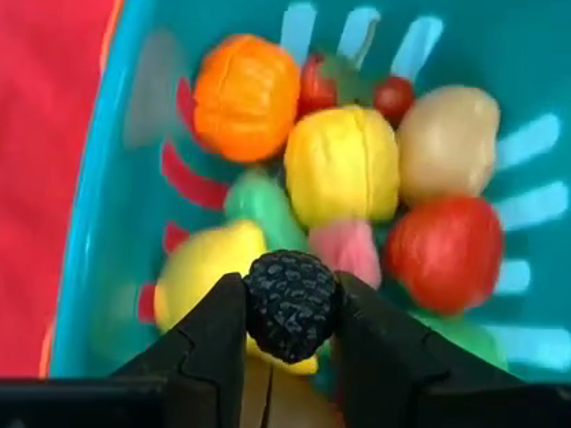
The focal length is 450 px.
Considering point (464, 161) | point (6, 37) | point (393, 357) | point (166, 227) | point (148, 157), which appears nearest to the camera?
point (393, 357)

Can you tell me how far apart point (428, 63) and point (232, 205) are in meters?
0.117

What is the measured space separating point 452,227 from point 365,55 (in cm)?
9.7

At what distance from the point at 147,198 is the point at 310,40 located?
0.367ft

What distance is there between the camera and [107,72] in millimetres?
112

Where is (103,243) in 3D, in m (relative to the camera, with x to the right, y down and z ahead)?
(-0.046, 0.007, 0.108)

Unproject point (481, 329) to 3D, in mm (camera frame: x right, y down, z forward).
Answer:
(73, 44, 172)

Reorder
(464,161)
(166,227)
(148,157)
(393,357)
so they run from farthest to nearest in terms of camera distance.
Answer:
(464,161) → (166,227) → (148,157) → (393,357)

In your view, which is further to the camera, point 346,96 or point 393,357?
point 346,96

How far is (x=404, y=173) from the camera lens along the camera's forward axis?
0.613 feet

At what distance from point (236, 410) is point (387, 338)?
3.0 cm

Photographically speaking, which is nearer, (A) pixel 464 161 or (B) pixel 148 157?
(B) pixel 148 157

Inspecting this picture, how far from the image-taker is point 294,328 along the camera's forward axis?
0.090m

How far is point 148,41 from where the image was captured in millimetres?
122

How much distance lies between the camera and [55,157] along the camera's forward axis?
0.674 ft

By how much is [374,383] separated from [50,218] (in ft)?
0.586

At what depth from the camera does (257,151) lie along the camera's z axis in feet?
0.571

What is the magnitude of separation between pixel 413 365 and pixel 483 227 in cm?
11.3

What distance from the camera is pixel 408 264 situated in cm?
16.1

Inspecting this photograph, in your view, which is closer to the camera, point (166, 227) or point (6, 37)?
point (166, 227)

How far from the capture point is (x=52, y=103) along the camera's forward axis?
210 mm

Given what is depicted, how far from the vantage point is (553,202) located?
6.91 inches

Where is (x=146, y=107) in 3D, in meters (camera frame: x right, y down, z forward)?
(-0.041, -0.031, 0.127)
